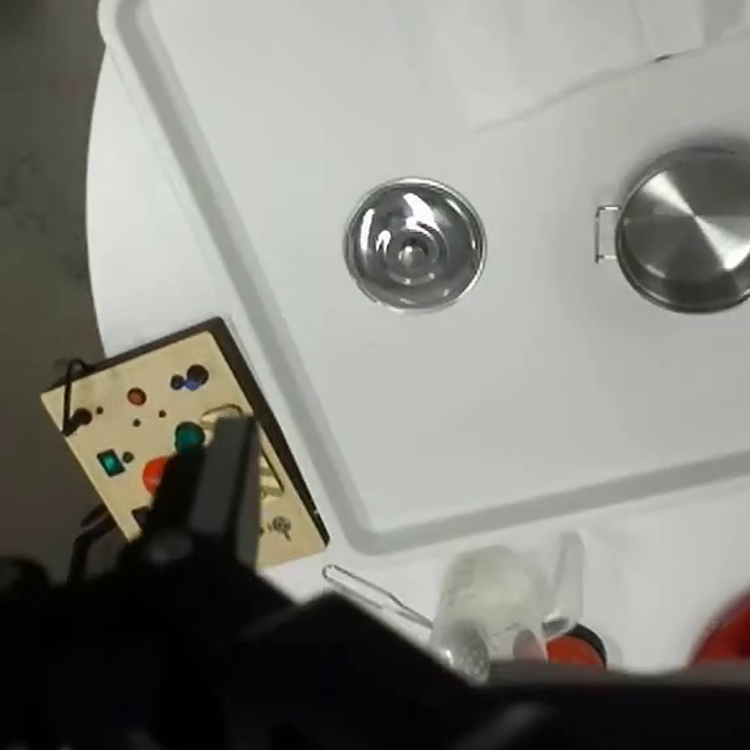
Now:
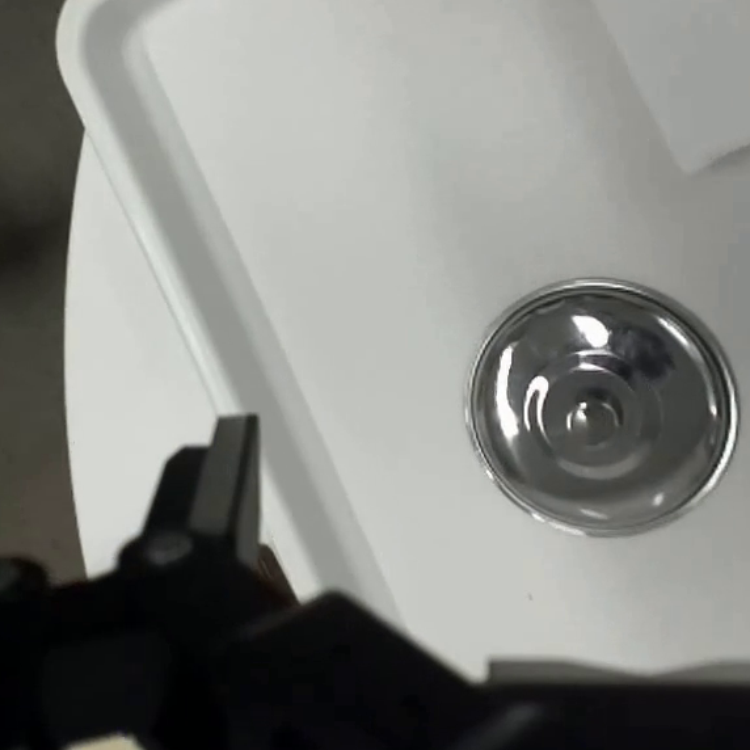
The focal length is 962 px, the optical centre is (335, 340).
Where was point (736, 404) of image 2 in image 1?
[484, 244]
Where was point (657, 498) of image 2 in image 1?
[444, 292]
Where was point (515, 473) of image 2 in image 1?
[364, 274]
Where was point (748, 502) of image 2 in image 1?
[488, 297]
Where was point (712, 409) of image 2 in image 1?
[473, 245]
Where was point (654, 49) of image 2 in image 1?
[456, 64]
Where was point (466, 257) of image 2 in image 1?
[347, 159]
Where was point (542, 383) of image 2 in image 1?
[387, 235]
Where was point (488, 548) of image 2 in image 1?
[351, 319]
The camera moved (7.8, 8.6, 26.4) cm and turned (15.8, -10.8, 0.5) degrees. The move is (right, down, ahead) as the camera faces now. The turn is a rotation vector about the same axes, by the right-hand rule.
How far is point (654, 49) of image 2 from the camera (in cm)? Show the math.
In image 1: (456, 64)
Lens distortion: small
Corrected for the turn = (456, 64) rotated by (-15.8, 10.8, -0.5) degrees = (638, 330)
Parallax in y = 330 - 49 = 281 px
Pixels from centre = 330 - 340 = -10 px
Depth = (focal length × move down - pixels from centre × move ahead) / parallax = (962 × 8.6 - (-10) × 26.4) / 281 = (8273.2 - (-264)) / 281 = 8537.2 / 281 = 30.4 cm
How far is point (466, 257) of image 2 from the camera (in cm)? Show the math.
In image 1: (347, 159)
Lens distortion: small
Corrected for the turn = (347, 159) rotated by (-15.8, 10.8, -0.5) degrees = (530, 426)
Parallax in y = 426 - 257 = 169 px
Pixels from centre = 426 - 340 = 86 px
Depth = (focal length × move down - pixels from centre × move ahead) / parallax = (962 × 8.6 - 86 × 26.4) / 169 = (8273.2 - 2270.4) / 169 = 6002.8 / 169 = 35.5 cm
